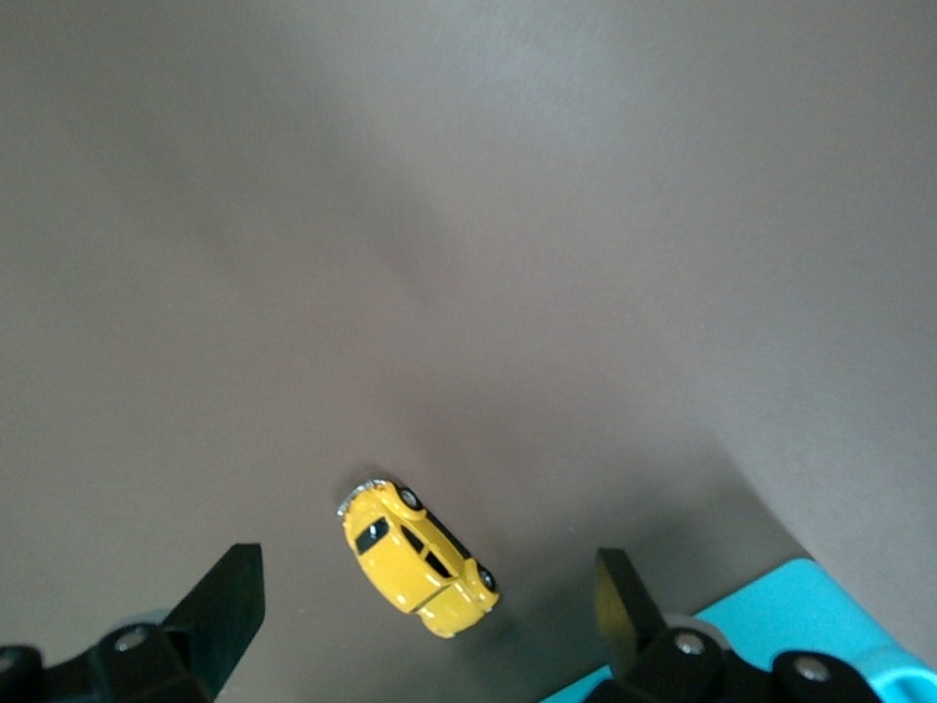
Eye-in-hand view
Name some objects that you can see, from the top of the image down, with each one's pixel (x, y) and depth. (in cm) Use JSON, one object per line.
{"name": "yellow toy car", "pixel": [406, 552], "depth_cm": 31.8}
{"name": "blue plastic object", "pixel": [797, 605], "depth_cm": 28.7}

